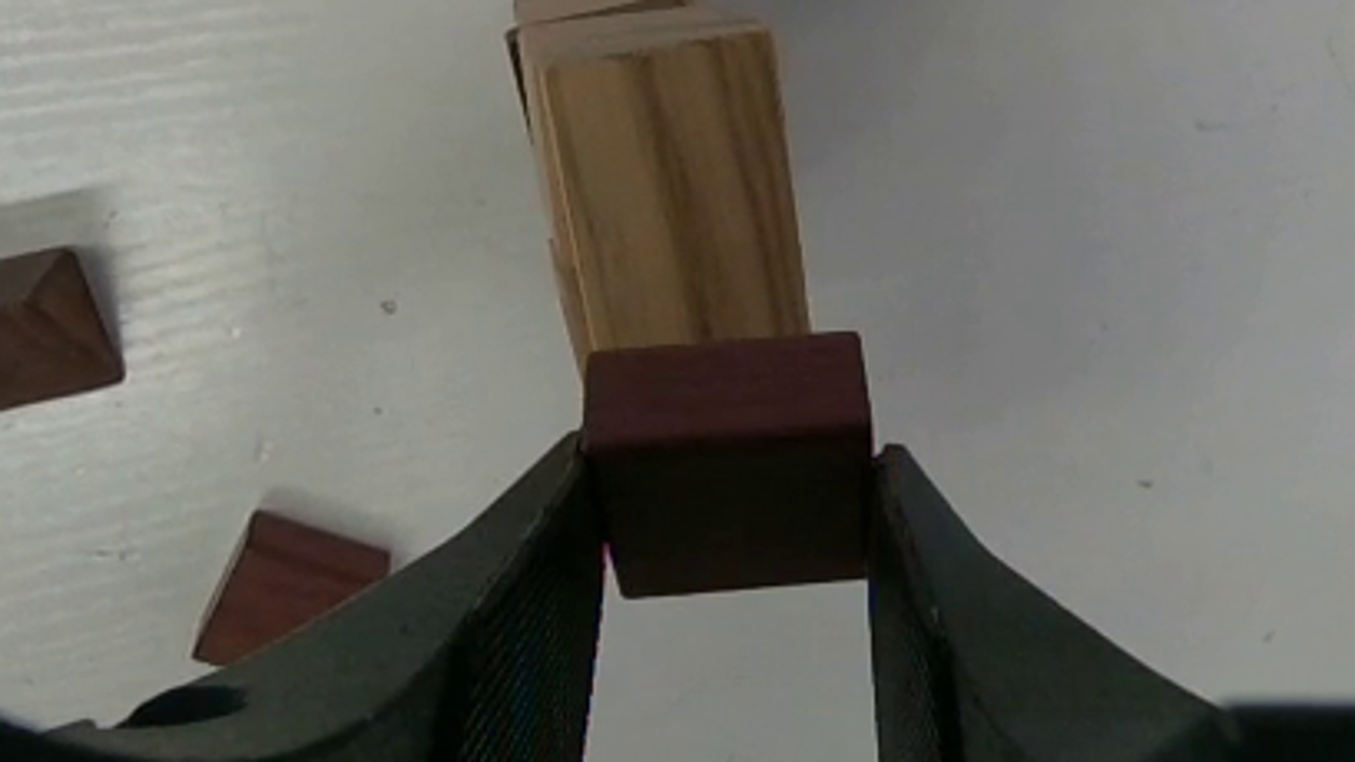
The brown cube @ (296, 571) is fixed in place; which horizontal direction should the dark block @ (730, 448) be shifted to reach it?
Left.
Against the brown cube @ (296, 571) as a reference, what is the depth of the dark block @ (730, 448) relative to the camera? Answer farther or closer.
Closer.
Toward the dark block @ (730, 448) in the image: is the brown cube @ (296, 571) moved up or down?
Up.
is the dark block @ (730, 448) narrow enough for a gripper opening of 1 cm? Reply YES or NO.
NO.
